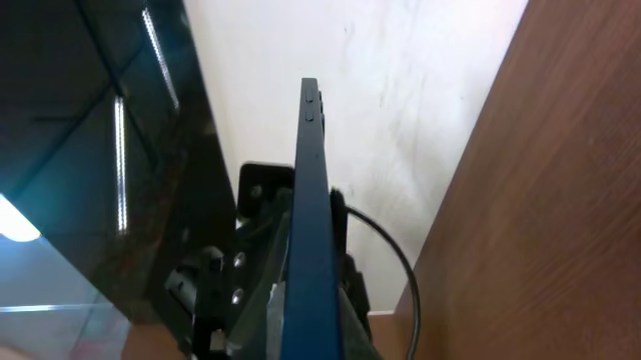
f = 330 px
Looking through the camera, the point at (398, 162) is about 52.9cm away.
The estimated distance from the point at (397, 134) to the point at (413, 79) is 9.0cm.
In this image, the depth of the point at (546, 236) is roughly 34.2cm.
